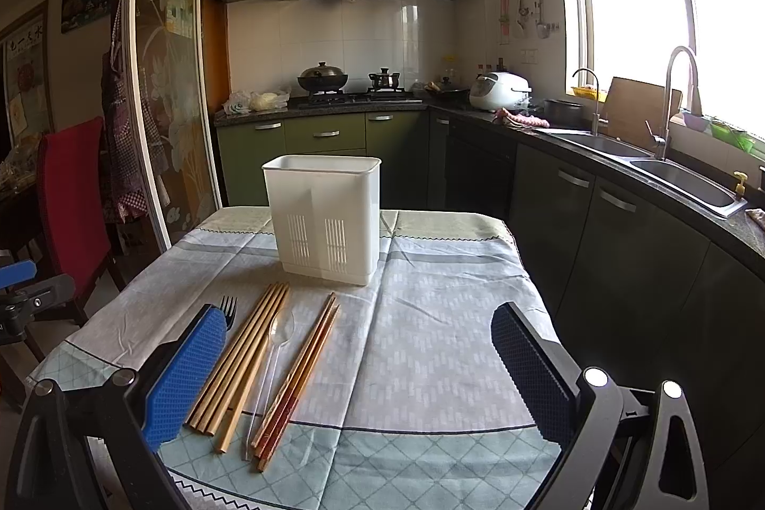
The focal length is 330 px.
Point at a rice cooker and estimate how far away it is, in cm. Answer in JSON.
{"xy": [493, 90], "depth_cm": 145.4}
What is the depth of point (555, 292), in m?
0.946
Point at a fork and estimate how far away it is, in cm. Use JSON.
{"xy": [228, 303], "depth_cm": 40.1}
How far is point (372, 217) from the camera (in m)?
0.399
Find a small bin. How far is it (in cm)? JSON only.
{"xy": [323, 200], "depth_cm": 38.8}
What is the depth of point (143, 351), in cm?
30.7
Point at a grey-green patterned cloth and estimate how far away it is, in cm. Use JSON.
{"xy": [411, 442], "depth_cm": 22.3}
